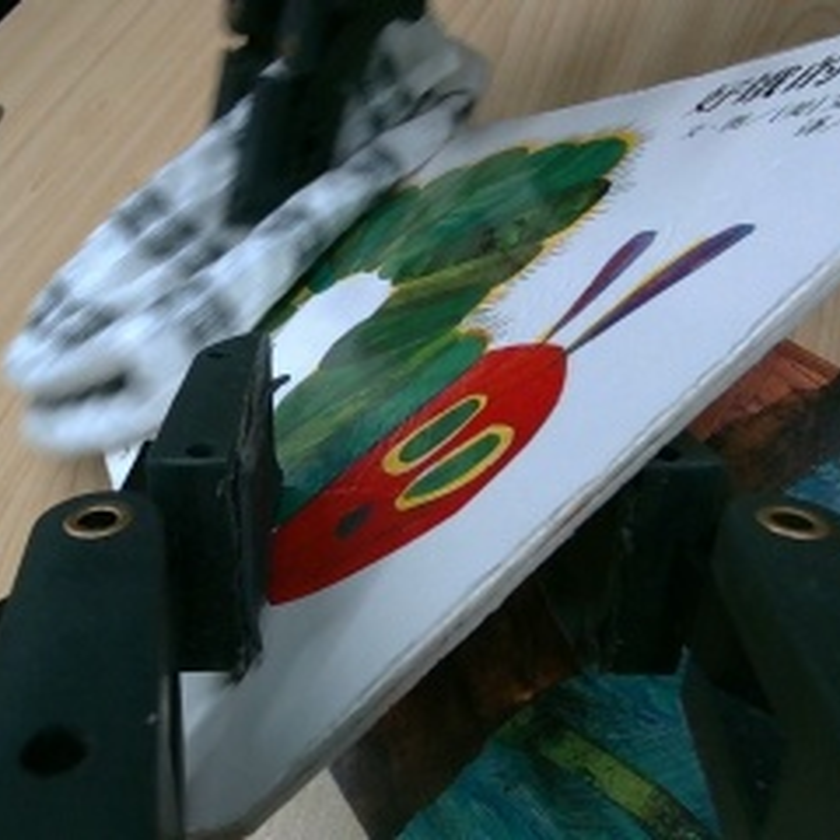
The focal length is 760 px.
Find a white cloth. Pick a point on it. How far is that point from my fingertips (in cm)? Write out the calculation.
Where the fingertips would meet: pixel (415, 464), depth: about 11.2 cm
White cloth: pixel (173, 278), depth: about 18.7 cm
Ahead = object depth - fingertip depth = 18.7 - 11.2 = 7.5 cm
Right of the fingertips: about -5.3 cm
Down from the fingertips: about -4.1 cm
Distance = sqrt(ahead^2 + right^2 + down^2) = sqrt(7.5^2 + (-5.3)^2 + (-4.1)^2) = 10.1 cm
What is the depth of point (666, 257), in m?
0.10
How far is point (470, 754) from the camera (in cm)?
13.9
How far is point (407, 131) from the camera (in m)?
0.20
